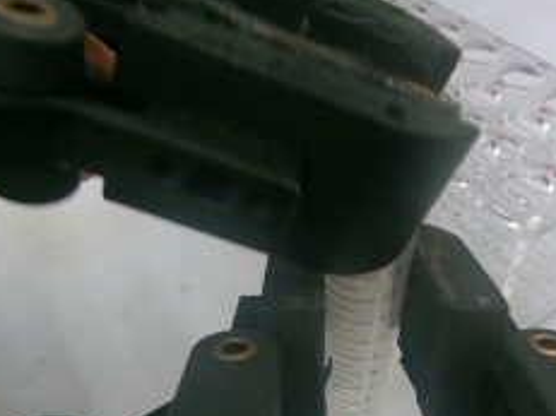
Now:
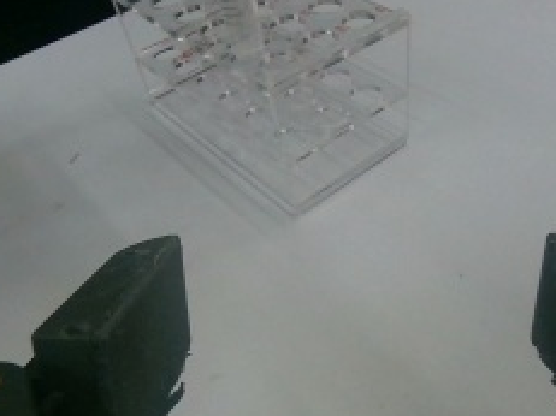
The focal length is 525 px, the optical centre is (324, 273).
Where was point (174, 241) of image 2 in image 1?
on the gripper
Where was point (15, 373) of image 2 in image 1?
on the gripper
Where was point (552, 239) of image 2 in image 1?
on the gripper
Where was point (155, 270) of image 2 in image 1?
on the gripper
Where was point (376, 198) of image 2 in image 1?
out of view
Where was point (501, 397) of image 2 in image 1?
out of view
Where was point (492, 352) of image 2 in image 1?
out of view
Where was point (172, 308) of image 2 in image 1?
on the gripper
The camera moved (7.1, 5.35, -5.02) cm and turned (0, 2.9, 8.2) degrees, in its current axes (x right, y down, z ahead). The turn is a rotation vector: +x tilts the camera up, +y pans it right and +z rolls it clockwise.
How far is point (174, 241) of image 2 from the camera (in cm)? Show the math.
Same point in image 1: it moves with the camera, so can't triangulate
Depth by eye ≈ 9.8 cm
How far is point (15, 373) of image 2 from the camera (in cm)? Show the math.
Same point in image 1: it moves with the camera, so can't triangulate
Depth by eye ≈ 7.0 cm
